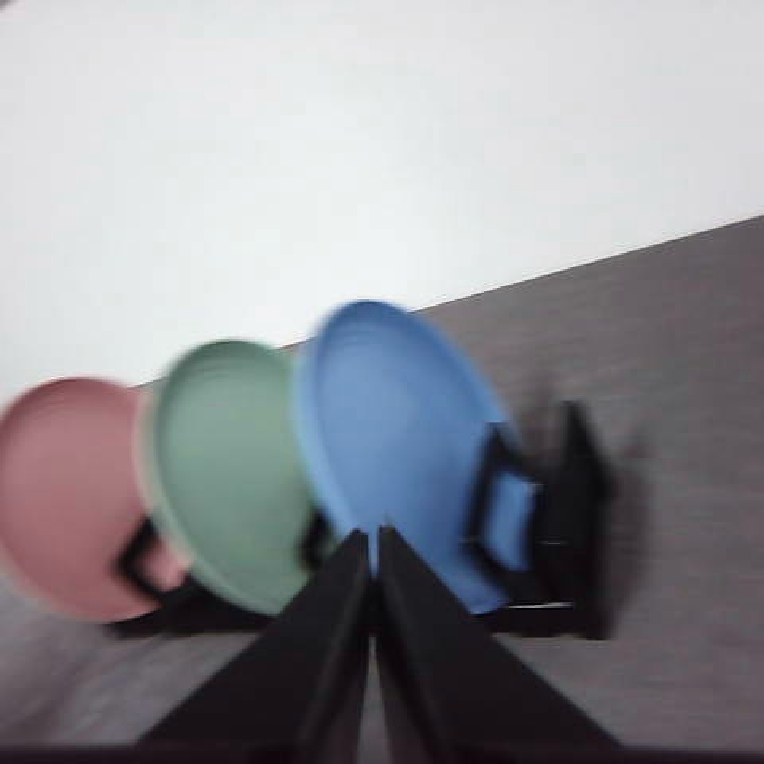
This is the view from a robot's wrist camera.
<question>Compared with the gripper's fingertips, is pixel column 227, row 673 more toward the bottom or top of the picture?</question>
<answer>Bottom.</answer>
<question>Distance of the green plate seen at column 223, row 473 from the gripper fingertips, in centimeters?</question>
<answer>37.7 cm.</answer>
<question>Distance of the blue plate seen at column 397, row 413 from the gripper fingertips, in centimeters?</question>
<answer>34.2 cm.</answer>
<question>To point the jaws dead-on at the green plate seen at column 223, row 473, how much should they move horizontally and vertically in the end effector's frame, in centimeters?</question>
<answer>9.9 cm to the left, 16.3 cm down.</answer>
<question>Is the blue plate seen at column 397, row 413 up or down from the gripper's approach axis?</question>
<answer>Down.</answer>
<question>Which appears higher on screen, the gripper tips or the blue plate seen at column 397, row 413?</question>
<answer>The blue plate seen at column 397, row 413.</answer>
